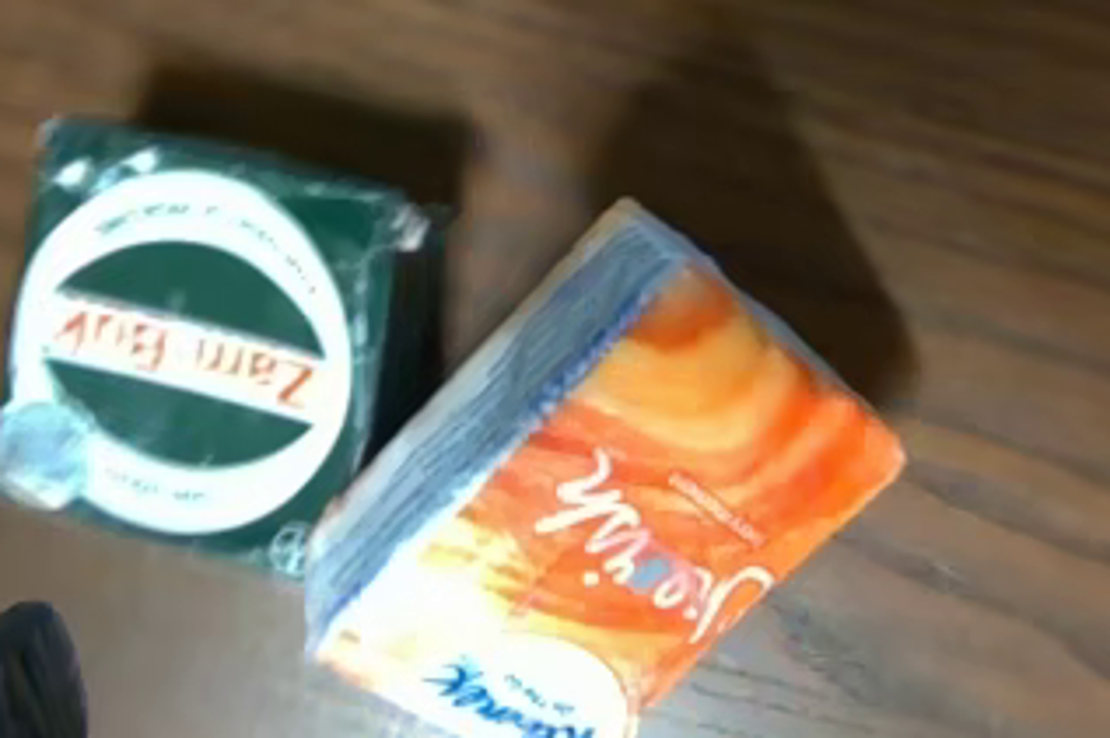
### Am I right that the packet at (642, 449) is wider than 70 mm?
no

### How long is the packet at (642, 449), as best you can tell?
About 73 mm.

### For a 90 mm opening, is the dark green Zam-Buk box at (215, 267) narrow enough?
yes

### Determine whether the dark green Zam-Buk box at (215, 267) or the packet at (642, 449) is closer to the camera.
The packet is closer.

